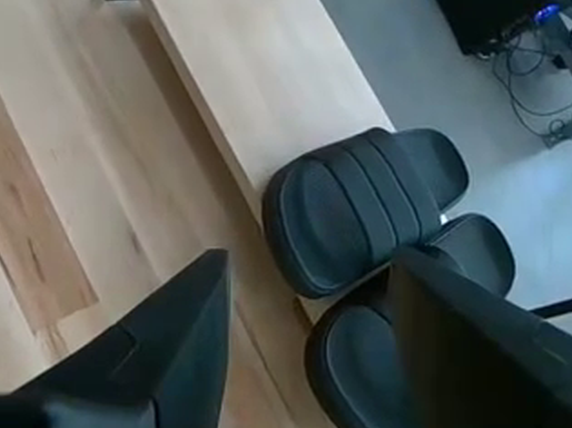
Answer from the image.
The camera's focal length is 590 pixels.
Question: Out of the spot at 144,44 and the black slides at 369,207, which one is the farther away?
Answer: the spot at 144,44

Question: Quick check: how far is the spot at 51,51 from the black slides at 369,207 in inches?
Answer: 9.8 inches

Question: Say the depth of the spot at 51,51. Report lengths in inches.
Answer: 15.9 inches

Question: Compared with the spot at 187,307, is the spot at 545,78 farther from the camera?
Answer: yes

